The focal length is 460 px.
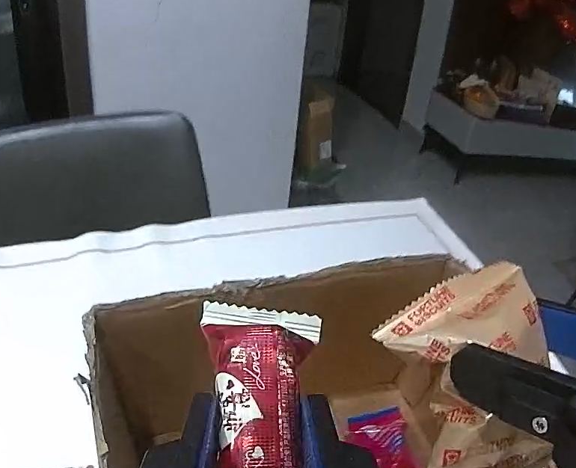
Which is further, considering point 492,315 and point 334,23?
point 334,23

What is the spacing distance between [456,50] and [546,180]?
3.212 ft

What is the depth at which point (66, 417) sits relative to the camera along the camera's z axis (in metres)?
0.320

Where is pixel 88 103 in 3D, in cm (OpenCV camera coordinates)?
(-52.9, -36.7, 113.1)

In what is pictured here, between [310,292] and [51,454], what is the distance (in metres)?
0.238

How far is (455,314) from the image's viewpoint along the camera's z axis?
146mm

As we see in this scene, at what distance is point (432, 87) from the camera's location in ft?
7.663

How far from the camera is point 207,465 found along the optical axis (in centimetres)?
9.4

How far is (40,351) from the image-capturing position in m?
0.369

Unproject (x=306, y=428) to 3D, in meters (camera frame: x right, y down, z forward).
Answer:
(0.005, 0.048, 0.106)

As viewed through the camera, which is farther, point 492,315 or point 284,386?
point 492,315

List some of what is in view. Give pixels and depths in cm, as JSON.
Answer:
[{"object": "red wafer pack", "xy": [256, 419], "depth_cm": 10.8}]

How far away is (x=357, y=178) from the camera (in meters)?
2.186

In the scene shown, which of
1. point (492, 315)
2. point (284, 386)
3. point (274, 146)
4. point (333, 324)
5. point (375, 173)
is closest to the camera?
point (284, 386)

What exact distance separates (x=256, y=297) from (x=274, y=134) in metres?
1.185

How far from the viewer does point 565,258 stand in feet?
6.156

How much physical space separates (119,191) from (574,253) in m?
2.107

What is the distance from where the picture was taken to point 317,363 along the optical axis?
311 millimetres
